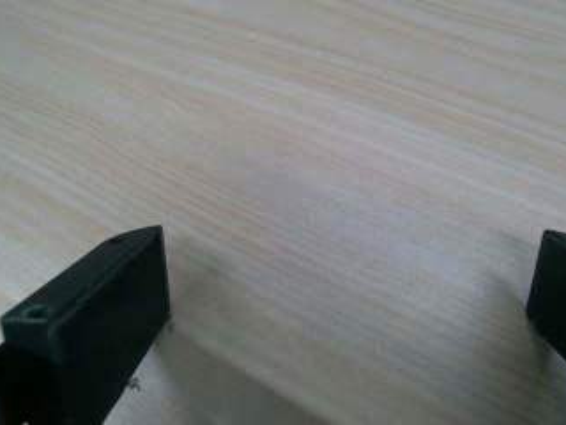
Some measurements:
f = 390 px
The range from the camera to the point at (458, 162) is 12 centimeters.
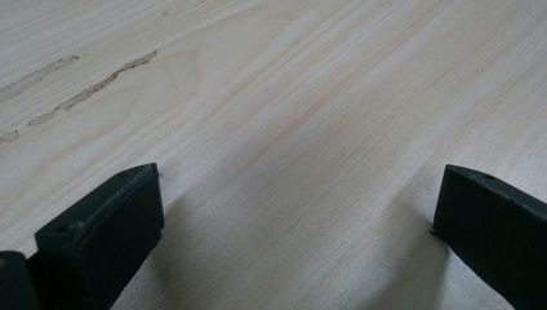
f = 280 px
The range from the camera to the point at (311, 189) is 11 centimeters.
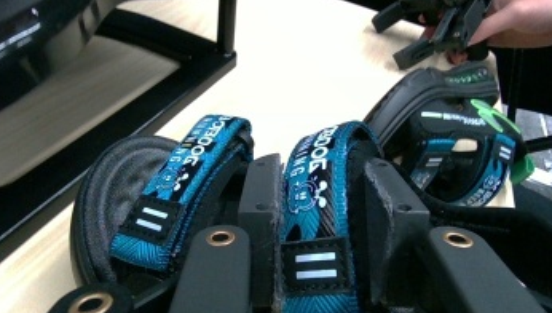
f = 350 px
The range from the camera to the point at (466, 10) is 36 centimeters.
